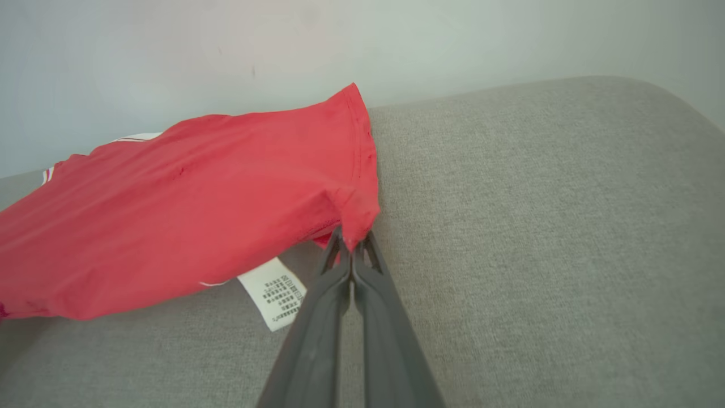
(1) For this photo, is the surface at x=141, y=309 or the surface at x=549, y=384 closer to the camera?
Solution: the surface at x=549, y=384
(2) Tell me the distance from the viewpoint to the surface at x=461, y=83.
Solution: about 41.4 centimeters
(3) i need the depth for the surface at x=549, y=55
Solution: about 38.1 centimeters
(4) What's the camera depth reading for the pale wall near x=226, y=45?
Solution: about 37.2 centimeters
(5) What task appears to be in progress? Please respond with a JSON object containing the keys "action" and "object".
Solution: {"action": "gripping", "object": "red cloth"}
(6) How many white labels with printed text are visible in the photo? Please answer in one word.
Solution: One
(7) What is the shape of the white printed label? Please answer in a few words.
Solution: Roughly rectangular
